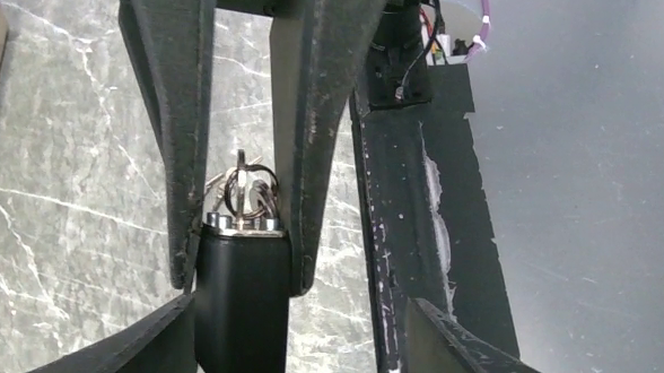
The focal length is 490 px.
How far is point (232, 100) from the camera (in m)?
0.56
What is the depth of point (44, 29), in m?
0.63
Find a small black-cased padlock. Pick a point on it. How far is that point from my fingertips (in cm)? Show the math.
Where the fingertips would meet: pixel (305, 307), depth ≈ 14.9 cm
Small black-cased padlock: pixel (241, 302), depth ≈ 9.8 cm
Forward = object depth - fingertip depth = 9.8 - 14.9 = -5.1 cm
Right of the fingertips ≈ -1.1 cm
Down from the fingertips ≈ -0.7 cm
Straight-line distance = √(forward² + right² + down²) = √((-5.1)² + (-1.1)² + (-0.7)²) = 5.3 cm
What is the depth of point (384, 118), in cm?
53.1
